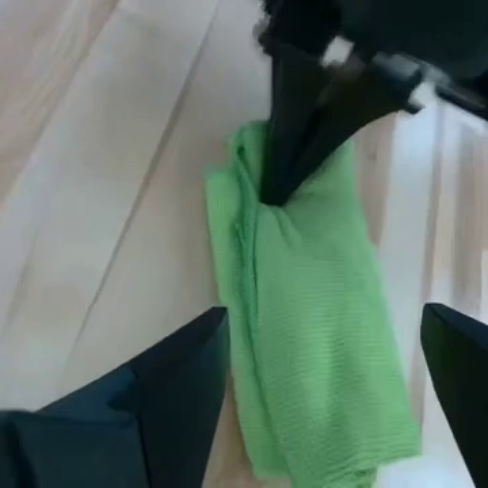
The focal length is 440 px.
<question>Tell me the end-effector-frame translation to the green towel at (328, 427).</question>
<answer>0.8 cm right, 7.2 cm down, 4.5 cm forward.</answer>
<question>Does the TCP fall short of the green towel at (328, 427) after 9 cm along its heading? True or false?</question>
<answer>False.</answer>
